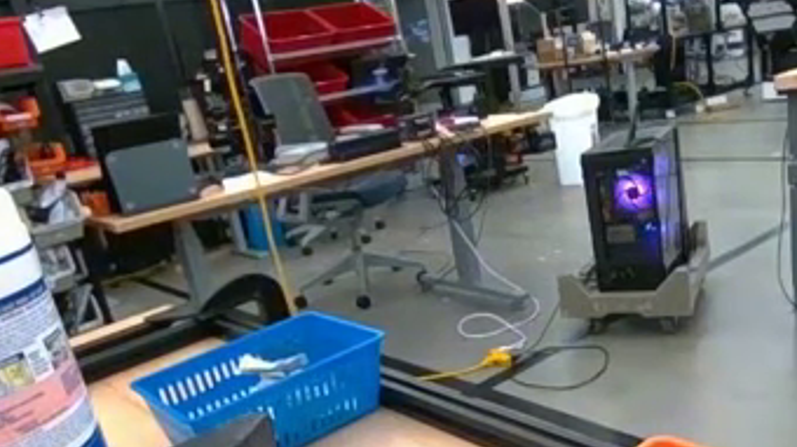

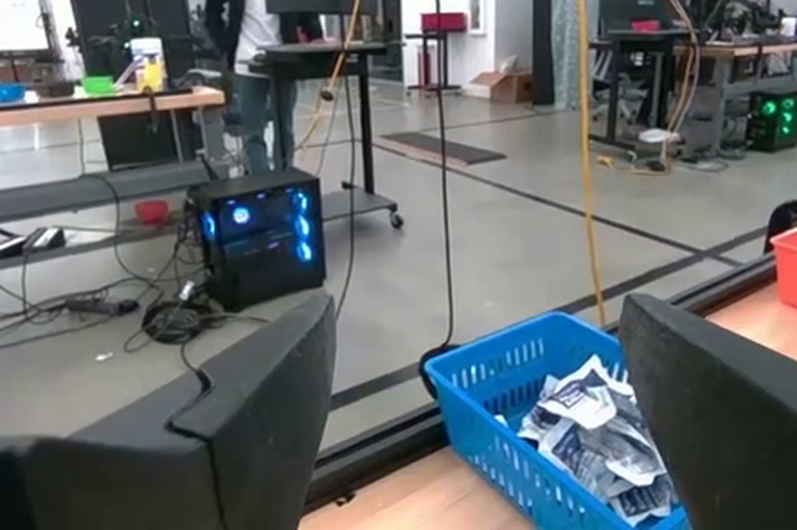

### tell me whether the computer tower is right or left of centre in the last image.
left

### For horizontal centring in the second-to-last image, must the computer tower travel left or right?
left

